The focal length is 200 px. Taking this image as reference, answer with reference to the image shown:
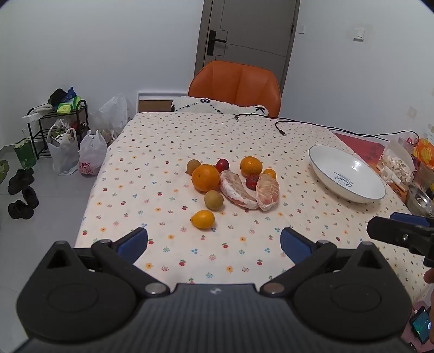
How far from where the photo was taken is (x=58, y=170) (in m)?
1.336

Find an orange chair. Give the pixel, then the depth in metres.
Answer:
(236, 84), 1.004 metres

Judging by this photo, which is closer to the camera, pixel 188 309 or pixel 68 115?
pixel 188 309

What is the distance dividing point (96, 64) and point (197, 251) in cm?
187.2

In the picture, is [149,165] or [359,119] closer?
[149,165]

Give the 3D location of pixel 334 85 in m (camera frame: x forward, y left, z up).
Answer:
(1.152, -0.853, 0.689)

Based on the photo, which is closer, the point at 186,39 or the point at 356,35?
the point at 356,35

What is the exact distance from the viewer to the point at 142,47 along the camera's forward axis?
53.26 inches

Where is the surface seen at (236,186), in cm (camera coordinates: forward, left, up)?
(31.0, -3.1, -0.7)

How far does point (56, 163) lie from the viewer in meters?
1.304

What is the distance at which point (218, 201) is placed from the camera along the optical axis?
276 millimetres

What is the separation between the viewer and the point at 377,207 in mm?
344

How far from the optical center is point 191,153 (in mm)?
407

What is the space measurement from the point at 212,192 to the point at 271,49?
6.129 ft

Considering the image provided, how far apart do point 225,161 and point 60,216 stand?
1.338 meters

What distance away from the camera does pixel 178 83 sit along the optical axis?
64.24 inches

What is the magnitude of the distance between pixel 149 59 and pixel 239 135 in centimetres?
145.3

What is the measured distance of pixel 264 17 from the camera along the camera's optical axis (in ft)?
4.427
